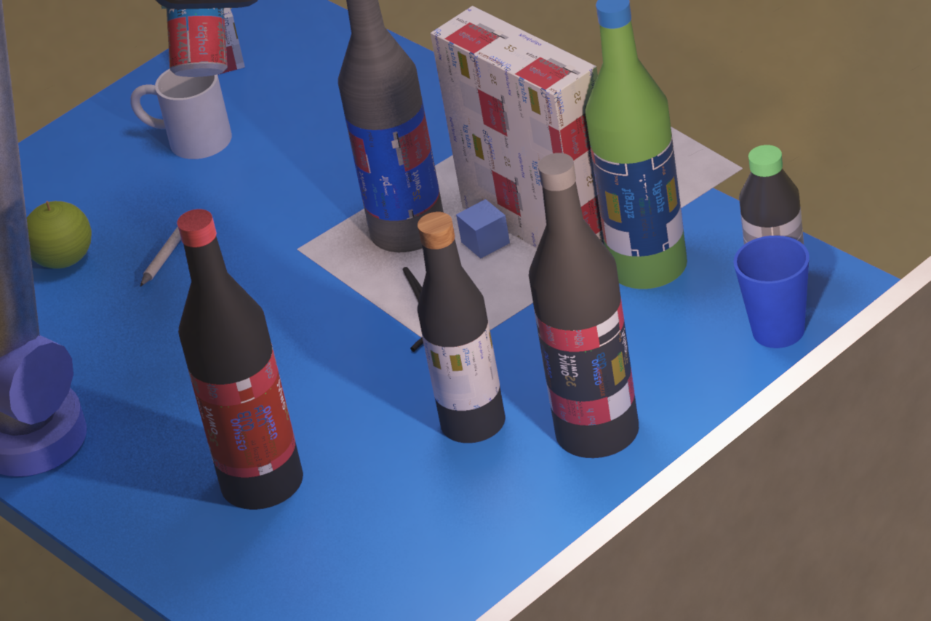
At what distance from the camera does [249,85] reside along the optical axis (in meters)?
3.135

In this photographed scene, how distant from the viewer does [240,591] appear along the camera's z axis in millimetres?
2544

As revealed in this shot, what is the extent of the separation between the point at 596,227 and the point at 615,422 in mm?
275

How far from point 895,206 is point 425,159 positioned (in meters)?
1.182

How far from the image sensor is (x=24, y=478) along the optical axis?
270.0 centimetres

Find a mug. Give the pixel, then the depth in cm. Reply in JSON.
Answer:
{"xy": [188, 113], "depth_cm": 300.9}

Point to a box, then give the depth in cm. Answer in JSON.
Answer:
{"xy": [513, 117], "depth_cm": 275.1}

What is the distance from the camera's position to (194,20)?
2686 millimetres

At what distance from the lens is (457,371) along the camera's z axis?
259.4 centimetres

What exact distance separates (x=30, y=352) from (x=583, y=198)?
53.9cm

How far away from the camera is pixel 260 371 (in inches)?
99.74

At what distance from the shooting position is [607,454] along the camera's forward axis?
2.607 meters

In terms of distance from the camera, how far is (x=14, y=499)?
2.679 meters

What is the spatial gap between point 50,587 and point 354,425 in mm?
947

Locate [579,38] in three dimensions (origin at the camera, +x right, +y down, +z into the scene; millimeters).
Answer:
(164, -393, 4242)

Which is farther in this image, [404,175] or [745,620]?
[404,175]

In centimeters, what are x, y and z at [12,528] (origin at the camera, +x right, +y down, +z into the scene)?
(-55.8, 26.8, 361.0)

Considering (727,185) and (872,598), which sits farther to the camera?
(727,185)

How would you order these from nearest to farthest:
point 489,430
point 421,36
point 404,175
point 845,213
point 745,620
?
point 745,620, point 489,430, point 404,175, point 845,213, point 421,36
